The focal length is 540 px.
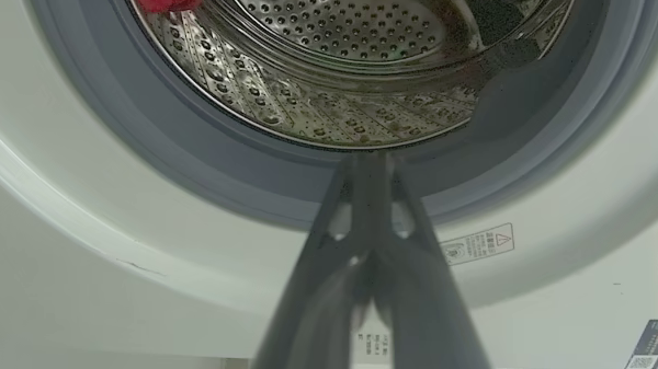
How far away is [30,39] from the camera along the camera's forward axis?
1.070ft

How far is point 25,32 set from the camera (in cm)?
32.3

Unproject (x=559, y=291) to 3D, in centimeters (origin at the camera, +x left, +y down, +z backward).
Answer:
(-16.3, 7.6, -37.8)

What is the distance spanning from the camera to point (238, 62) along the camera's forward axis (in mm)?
677

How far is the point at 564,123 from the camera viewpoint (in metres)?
0.310

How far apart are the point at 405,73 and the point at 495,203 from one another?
42.2 centimetres

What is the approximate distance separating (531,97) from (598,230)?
0.333 feet

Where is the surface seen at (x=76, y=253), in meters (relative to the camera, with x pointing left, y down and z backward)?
(0.179, 0.048, -0.408)

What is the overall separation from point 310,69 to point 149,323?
40.0 cm

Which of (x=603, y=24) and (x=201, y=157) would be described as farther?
(x=201, y=157)

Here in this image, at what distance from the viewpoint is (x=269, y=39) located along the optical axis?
0.718m

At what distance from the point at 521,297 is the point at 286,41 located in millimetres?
486

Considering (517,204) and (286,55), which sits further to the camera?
(286,55)

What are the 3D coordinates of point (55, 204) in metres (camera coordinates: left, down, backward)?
(0.188, 0.013, -0.392)

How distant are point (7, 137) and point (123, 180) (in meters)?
0.077

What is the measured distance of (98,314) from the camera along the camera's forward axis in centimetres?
45.5

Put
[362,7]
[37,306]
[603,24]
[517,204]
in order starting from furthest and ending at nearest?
[362,7] > [37,306] > [517,204] > [603,24]

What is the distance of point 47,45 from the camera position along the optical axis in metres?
0.328

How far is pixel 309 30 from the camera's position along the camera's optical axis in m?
0.723

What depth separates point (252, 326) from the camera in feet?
1.443

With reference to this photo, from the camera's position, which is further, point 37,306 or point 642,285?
point 37,306

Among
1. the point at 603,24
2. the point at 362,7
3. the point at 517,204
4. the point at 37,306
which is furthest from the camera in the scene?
the point at 362,7

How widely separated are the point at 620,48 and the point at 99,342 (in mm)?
454
